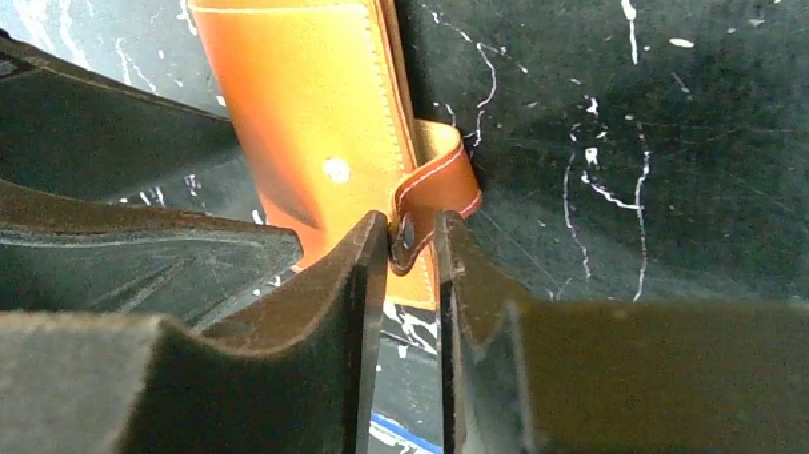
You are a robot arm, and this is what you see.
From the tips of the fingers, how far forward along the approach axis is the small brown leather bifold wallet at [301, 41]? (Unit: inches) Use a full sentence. In the pointing direction, the distance still to close between the jaws and the small brown leather bifold wallet at [301, 41] is 1.6 in.
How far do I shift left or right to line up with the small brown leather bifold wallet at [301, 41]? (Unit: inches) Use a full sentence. The side offset from the fingertips to the small brown leather bifold wallet at [301, 41] works out to 1.1 in left.
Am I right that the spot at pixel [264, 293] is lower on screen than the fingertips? Yes.
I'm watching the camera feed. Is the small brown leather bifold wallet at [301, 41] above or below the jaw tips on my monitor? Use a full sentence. In the picture, the small brown leather bifold wallet at [301, 41] is above the jaw tips.
